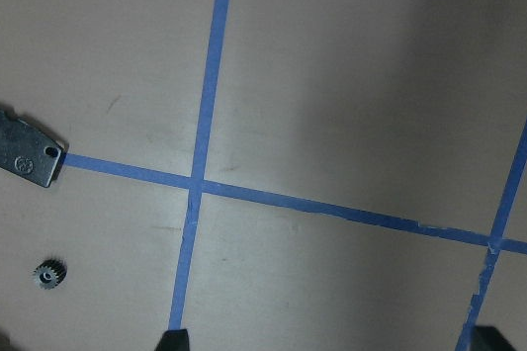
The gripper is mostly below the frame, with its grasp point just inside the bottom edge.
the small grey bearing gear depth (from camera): 37.0 centimeters
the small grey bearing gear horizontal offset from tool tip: left 20.9 centimeters
